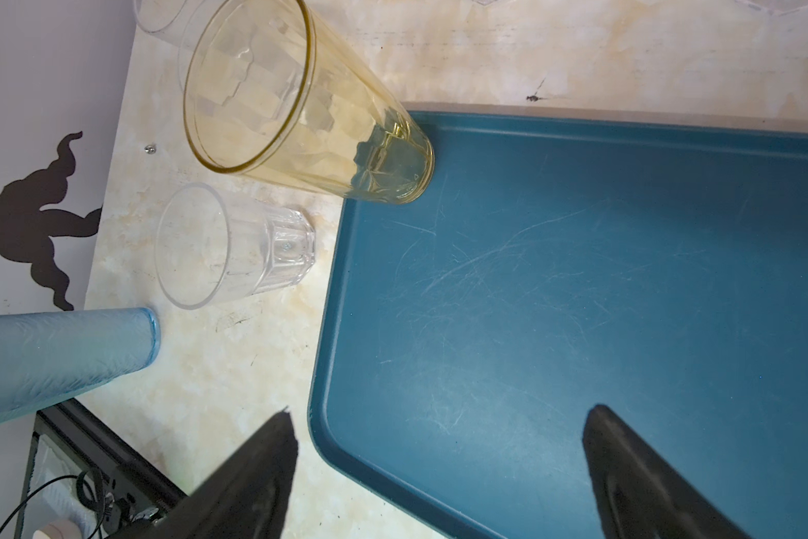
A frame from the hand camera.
Prompt: Given the gripper's current pointing direction, how far ahead of the fingertips is the frosted blue tumbler?
A) 3.7 cm
B) 7.6 cm
C) 15.6 cm
Response: C

Prompt: Need the left-right offset of the frosted blue tumbler wrt the fingertips.
A) 35.4 cm to the right
B) 35.4 cm to the left
Response: B

Prompt: How far do the arm's fingertips sit from the dark teal tray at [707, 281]?
A) 18.5 cm
B) 10.8 cm
Response: A

